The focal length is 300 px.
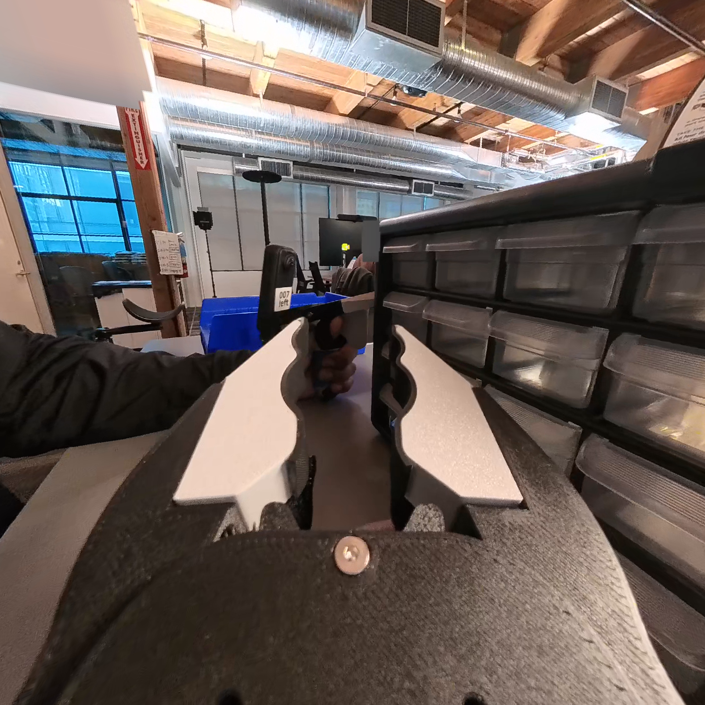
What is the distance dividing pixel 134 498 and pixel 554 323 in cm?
17.0

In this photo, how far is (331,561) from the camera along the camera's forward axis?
5.0 cm

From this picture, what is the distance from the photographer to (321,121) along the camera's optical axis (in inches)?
168.33

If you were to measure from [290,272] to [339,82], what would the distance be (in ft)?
17.04

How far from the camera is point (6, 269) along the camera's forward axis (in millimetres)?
2809

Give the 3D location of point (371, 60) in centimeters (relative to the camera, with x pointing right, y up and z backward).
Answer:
(15.6, 236.1, -238.7)

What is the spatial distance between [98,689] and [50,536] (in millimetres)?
251

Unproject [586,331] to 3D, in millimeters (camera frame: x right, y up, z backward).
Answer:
(103, 9, -130)

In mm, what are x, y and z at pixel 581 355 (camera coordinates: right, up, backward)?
(102, -1, -131)

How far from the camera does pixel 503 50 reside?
10.933ft

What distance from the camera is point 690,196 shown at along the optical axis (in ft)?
0.30

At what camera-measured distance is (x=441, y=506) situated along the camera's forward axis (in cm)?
6.6

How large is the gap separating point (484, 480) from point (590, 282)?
109 millimetres

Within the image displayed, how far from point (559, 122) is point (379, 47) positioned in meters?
2.57

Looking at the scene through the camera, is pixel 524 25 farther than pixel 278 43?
Yes

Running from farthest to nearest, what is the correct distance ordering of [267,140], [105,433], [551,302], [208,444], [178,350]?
[267,140]
[178,350]
[105,433]
[551,302]
[208,444]

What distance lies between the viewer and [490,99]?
2.98 m

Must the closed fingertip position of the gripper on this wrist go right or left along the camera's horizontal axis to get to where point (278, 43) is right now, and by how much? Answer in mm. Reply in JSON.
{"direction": "left", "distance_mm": 561}

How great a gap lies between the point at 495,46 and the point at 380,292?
15.906 ft

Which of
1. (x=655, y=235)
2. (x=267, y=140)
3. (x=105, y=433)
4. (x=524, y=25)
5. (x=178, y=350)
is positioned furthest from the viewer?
(x=267, y=140)

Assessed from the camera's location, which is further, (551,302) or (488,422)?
(551,302)

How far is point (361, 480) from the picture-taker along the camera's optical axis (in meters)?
0.25

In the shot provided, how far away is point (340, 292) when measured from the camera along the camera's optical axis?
2.37 metres

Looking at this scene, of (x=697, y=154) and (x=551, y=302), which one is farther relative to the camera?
(x=551, y=302)

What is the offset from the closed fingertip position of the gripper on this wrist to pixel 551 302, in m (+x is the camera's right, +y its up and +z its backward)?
(0.098, 0.010, 0.009)

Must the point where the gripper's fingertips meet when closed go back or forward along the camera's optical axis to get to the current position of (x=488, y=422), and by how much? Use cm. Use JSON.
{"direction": "back", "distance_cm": 7.1}

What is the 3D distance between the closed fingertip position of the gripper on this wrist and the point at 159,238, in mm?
2701
